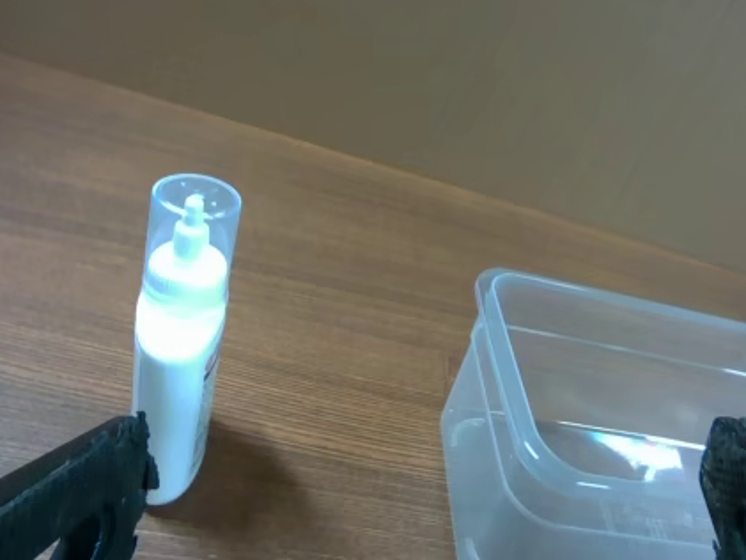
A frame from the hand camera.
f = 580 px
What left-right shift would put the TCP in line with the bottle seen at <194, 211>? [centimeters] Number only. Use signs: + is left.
8.1
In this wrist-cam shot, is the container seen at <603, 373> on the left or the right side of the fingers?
right
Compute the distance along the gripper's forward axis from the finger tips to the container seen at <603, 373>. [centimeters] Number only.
20.5
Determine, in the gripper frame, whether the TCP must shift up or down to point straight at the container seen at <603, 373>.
down
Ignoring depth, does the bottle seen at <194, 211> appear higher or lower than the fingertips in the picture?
higher
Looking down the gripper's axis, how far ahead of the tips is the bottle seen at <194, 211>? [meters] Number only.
0.112
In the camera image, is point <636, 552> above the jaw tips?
no
